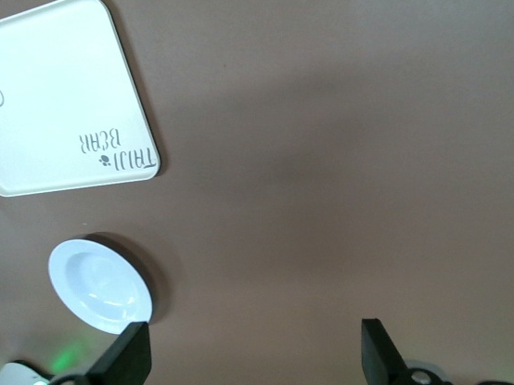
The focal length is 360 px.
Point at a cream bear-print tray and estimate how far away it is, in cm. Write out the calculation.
Position in the image: (65, 125)
Opposite edges: (19, 14), (77, 187)
Span in the image = √((77 - 19)² + (187 - 14)²) = 182 px
Actual span ≈ 27.0 cm
Depth = focal length × actual span / span in the image = 360 × 27.0 / 182 = 53.4 cm
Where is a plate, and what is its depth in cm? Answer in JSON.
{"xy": [99, 286], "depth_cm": 70.8}
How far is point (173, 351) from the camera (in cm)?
74.8
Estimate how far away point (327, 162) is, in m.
0.488
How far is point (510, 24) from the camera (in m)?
0.371
